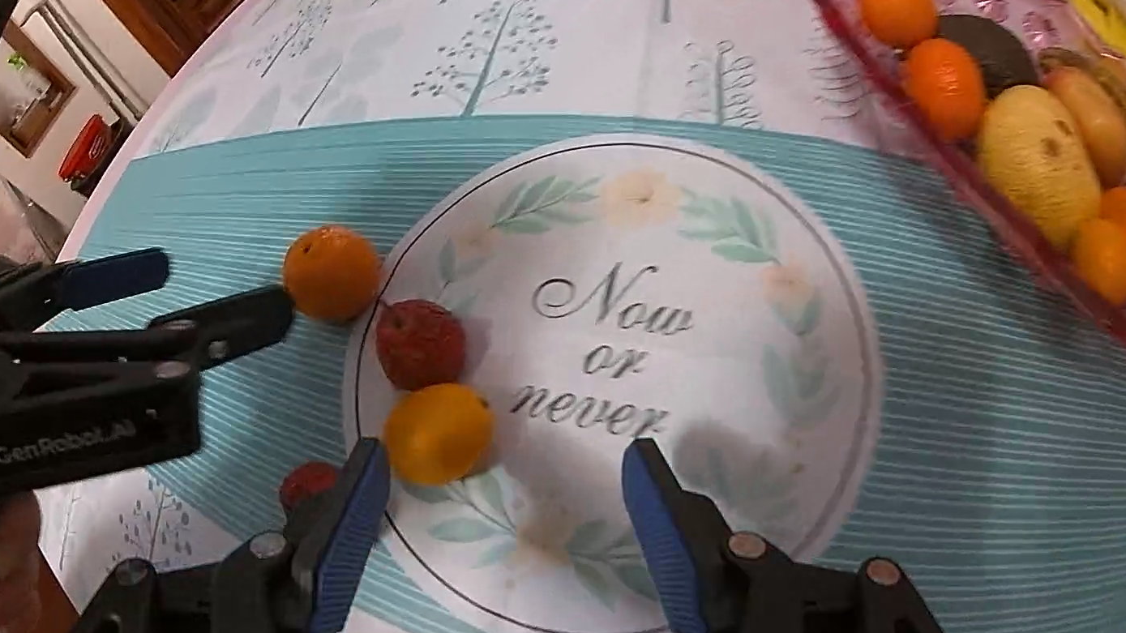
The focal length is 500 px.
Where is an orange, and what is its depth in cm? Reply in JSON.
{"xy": [330, 267], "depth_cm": 18.3}
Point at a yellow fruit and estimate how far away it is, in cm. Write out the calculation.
Location: (438, 431)
Edge pixels: (425, 388), (453, 480)
Apparent span = √((453 - 425)² + (480 - 388)²) = 96 px
Real span ≈ 3.0 cm
Depth = focal length × real span / apparent span = 500 × 3.0 / 96 = 15.6 cm
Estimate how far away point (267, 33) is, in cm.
40.5
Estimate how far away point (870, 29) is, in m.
0.14
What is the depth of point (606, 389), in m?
0.16
